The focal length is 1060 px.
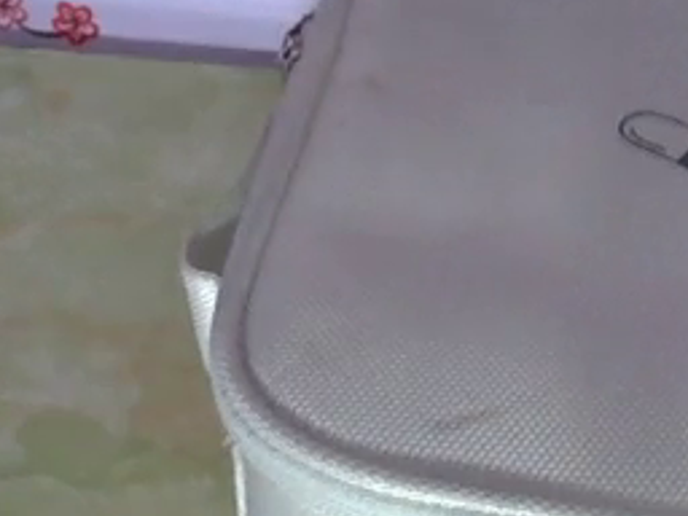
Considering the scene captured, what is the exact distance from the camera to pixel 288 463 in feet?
0.603

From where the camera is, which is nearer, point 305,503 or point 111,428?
point 305,503

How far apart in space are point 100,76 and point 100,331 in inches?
6.07

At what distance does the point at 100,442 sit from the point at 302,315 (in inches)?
4.66

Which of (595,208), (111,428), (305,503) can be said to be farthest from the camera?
(111,428)

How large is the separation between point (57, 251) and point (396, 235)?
0.171 meters

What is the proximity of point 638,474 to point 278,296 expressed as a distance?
0.258 feet

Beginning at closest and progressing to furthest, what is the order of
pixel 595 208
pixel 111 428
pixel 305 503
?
pixel 305 503, pixel 595 208, pixel 111 428

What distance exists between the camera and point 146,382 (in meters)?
0.320

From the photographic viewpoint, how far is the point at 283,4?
0.474 m

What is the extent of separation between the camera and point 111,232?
375 mm

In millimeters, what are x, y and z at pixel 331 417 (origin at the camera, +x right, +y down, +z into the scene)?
(-2, 29, 188)

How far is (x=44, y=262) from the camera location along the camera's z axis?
36.2cm

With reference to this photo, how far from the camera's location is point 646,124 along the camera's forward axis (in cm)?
27.7

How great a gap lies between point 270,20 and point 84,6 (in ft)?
0.269

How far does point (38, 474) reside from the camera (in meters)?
0.292

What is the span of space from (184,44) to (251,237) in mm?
279

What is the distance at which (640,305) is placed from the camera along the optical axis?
220mm

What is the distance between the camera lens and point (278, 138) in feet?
0.864

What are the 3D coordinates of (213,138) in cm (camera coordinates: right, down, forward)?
(-5.0, -4.5, 42.3)

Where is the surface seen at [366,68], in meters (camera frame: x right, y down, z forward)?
(0.006, -0.050, 0.293)
